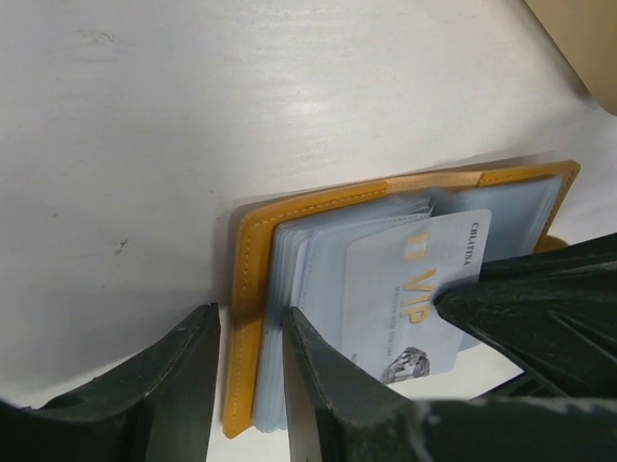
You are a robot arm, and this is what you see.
Input: Is the gripper pointing at the pale credit card located at (x=413, y=260) tightly enough, meaning within 4 centimetres? (Y/N)
Output: N
Input: For alignment with the card holder located at (x=303, y=205), what lateral step should the arm take? Give it in centimeters.
Output: 1.6 centimetres to the right
Input: In gripper-forward terms, how far away is the card holder located at (x=303, y=205) from the tips? Give it in centimeters.
Output: Approximately 2.1 centimetres
Input: In the direction the gripper is pointing, how far off is the pale credit card located at (x=413, y=260)? Give it in centimeters.
Output: Approximately 2.2 centimetres
